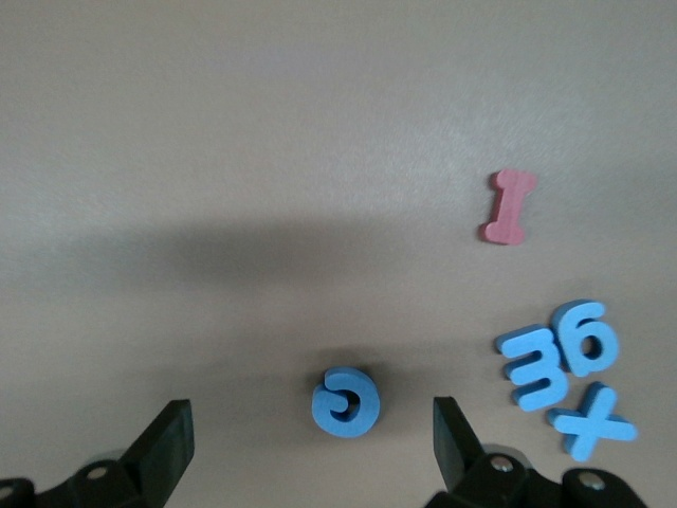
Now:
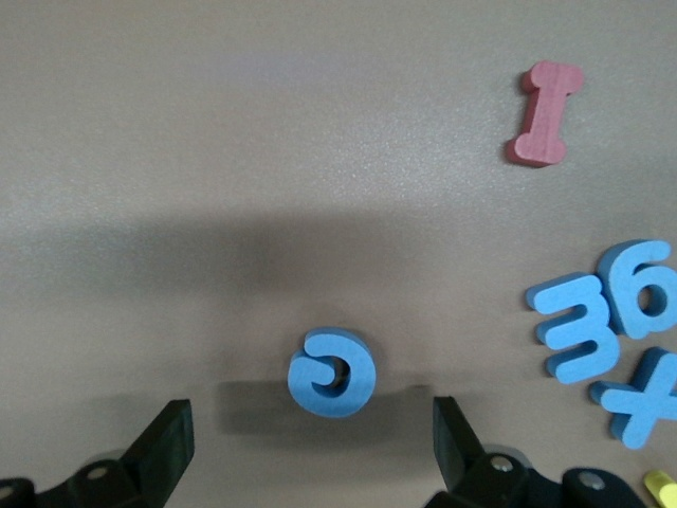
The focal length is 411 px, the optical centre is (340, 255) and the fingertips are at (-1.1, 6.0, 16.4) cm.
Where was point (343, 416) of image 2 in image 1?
[354, 436]
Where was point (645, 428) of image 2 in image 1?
[589, 445]
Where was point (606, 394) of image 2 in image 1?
[558, 419]
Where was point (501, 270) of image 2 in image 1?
[476, 322]
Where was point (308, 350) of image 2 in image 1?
[327, 385]
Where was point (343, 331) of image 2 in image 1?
[354, 370]
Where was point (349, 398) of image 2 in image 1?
[359, 422]
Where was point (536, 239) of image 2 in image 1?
[503, 298]
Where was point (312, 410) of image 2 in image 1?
[330, 431]
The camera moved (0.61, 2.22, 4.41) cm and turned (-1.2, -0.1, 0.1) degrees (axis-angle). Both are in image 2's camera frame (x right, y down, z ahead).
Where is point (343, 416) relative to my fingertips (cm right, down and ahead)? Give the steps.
In image 1: (354, 436)
Lens distortion: small
With the camera's turn undone = (354, 436) rotated by (1.2, 0.1, -0.1) degrees = (355, 426)
Disparity in x = 355 - 343 = 12 px
Pixels from centre = 355 - 340 = 15 px
Depth = (focal length * move right - pixels from centre * move ahead) / disparity = (411 * 0.61 - 15 * 4.41) / 12 = (250.71 - 66.15) / 12 = 184.56 / 12 = 15.4 cm
Right of the camera = (x - centre x) * depth / focal length = (343 - 340) * 15.4 / 411 = 0.1 cm
Down from the camera = (y - centre y) * depth / focal length = (416 - 255) * 15.4 / 411 = 6.0 cm
Offset = (right, down, depth) - fingertips = (0.1, 6.0, 15.4) - (-1.1, 6.0, 16.4) = (1.2, 0.0, -1.0) cm
Would closing now pinch that exact spot? yes
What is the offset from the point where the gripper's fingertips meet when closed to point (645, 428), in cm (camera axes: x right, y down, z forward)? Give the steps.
In image 1: (589, 445)
Lens distortion: small
With the camera's turn undone = (589, 445) rotated by (1.2, 0.1, -0.1) degrees = (588, 434)
Disparity in x = 588 - 645 = -57 px
Pixels from centre = 588 - 340 = 248 px
Depth = (focal length * move right - pixels from centre * move ahead) / disparity = (411 * 0.61 - 248 * 4.41) / (-57) = (250.71 - 1093.68) / (-57) = -842.97 / (-57) = 14.8 cm
Right of the camera ~ 11.2 cm
Down from the camera ~ 6.2 cm
Offset = (right, down, depth) - fingertips = (11.2, 6.2, 14.8) - (-1.1, 6.0, 16.4) = (12.3, 0.2, -1.6) cm
Would closing now pinch that exact spot? no
